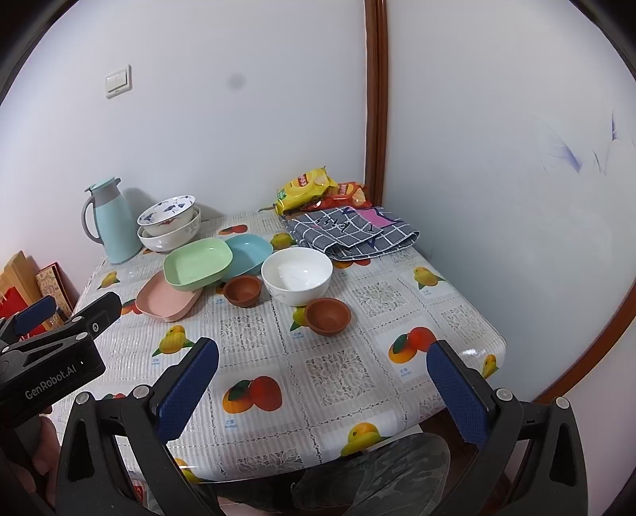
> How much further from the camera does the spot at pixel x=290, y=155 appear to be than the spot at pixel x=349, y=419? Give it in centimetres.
44.7 cm.
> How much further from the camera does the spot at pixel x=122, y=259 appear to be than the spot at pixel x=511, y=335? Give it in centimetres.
9.2 cm.
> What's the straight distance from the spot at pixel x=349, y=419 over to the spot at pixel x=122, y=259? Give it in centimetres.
69.7 cm.
